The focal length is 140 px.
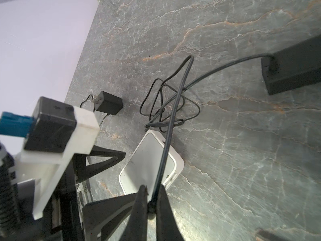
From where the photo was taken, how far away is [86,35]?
557 mm

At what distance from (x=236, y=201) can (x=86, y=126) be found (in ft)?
0.54

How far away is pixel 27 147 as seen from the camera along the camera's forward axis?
3.27 inches

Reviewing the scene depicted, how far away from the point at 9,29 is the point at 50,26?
12.1cm

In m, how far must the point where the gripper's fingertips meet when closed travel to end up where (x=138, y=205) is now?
0.02

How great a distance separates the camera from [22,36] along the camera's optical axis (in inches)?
16.87

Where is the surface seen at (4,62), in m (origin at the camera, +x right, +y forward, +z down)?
(-0.544, 0.422, -0.188)

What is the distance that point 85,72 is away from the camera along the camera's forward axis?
0.46 meters

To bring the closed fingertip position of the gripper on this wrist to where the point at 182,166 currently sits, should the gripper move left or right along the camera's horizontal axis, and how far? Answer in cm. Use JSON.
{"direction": "right", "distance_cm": 3.7}

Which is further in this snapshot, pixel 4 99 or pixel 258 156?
pixel 4 99

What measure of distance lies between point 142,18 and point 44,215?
0.36 meters

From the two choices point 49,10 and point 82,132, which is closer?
point 82,132

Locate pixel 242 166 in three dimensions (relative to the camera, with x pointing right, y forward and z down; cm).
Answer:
(8.7, 15.3, 4.6)

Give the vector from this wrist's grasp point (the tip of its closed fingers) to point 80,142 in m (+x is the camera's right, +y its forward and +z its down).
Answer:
(-0.054, 0.007, -0.031)

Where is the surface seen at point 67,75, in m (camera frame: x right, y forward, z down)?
(-0.418, 0.565, -0.188)

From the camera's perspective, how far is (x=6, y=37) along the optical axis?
40.5 centimetres

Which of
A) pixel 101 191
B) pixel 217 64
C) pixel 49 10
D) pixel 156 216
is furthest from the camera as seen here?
pixel 49 10

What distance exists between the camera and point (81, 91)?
1.494 ft

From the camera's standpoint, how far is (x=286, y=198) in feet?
0.43

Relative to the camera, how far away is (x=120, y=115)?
11.61 inches

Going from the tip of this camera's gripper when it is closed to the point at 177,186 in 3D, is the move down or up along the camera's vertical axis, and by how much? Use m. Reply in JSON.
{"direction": "down", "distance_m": 0.037}

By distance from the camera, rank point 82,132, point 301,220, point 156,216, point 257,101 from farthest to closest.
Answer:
point 257,101 > point 301,220 > point 82,132 > point 156,216

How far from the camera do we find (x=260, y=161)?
145mm

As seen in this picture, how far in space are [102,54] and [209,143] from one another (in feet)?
1.31

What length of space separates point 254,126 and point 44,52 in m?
0.69

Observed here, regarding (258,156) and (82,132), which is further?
(258,156)

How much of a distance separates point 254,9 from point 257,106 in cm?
11.5
